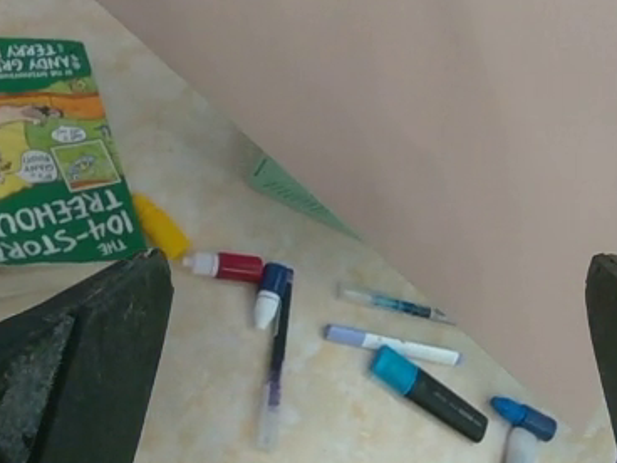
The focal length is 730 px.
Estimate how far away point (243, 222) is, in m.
0.586
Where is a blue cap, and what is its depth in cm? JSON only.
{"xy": [525, 418], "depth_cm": 59.4}
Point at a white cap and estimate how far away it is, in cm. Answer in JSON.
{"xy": [269, 301], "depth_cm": 54.2}
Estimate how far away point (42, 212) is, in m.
0.482
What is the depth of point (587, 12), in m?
0.244
